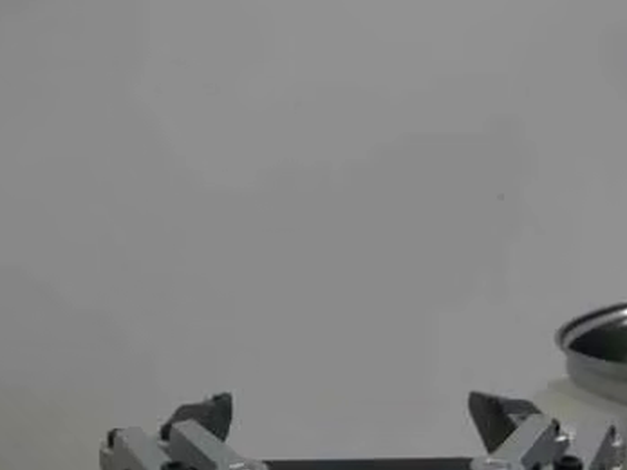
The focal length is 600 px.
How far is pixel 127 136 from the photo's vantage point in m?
0.651

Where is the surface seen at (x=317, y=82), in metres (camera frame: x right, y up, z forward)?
(0.004, 0.164, 0.650)

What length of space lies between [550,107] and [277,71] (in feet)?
0.980

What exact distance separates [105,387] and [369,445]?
299 millimetres

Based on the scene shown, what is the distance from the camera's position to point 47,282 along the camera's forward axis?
25.66 inches

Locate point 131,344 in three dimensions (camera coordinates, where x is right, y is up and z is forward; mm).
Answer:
(-201, -121, 650)

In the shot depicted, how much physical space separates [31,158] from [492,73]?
50.9cm

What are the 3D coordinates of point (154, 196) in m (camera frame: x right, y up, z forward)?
(-0.173, 0.041, 0.651)

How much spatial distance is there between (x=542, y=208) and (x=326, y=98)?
0.265m

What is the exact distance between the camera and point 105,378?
650mm

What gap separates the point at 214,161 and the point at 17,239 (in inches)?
9.16

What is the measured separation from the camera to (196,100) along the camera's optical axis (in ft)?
2.135

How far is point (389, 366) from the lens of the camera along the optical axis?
0.648m

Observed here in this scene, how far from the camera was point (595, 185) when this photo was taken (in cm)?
64.7

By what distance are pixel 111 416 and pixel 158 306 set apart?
13.4cm

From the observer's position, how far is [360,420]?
0.647 meters

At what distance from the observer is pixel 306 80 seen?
0.650m

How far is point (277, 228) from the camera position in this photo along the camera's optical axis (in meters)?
0.649
